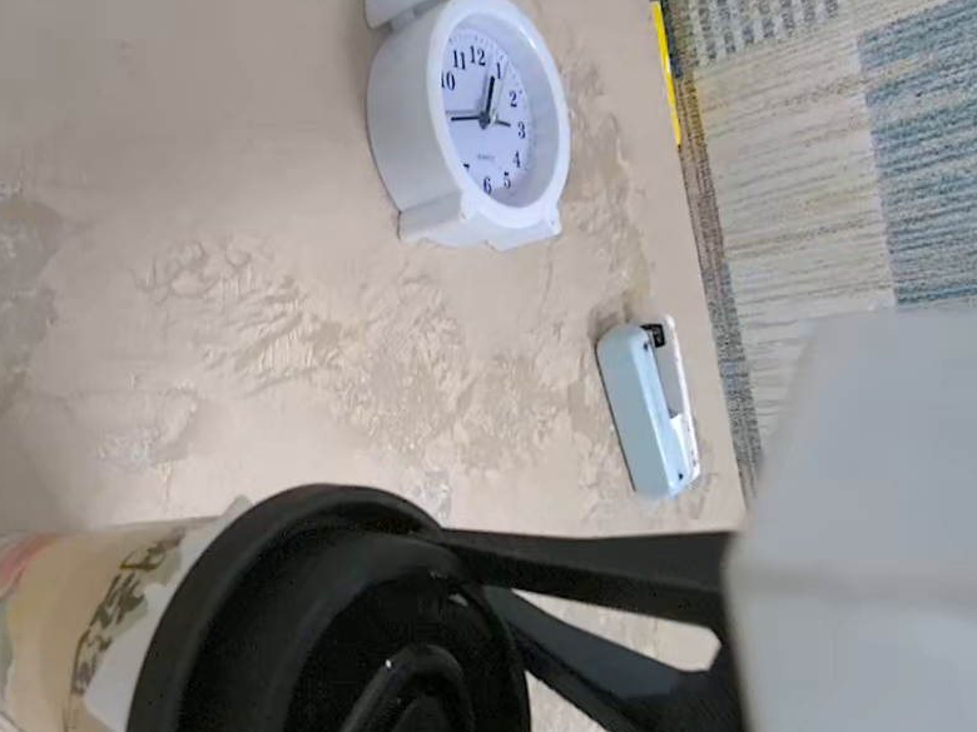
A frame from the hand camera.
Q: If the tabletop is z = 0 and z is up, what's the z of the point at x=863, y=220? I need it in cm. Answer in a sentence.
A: Measured up from the tabletop, the point at x=863, y=220 is at 7.7 centimetres.
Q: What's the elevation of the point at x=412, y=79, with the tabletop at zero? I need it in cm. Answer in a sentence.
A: The point at x=412, y=79 is 2.3 centimetres above the tabletop.
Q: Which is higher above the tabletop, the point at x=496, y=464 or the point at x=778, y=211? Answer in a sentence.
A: Of the point at x=496, y=464 and the point at x=778, y=211, the point at x=778, y=211 is higher.
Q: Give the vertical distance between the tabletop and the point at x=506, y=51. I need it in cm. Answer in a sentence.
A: Measured up from the tabletop, the point at x=506, y=51 is at 3.1 centimetres.
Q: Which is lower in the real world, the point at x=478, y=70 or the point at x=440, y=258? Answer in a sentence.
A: Of the point at x=478, y=70 and the point at x=440, y=258, the point at x=440, y=258 is lower.
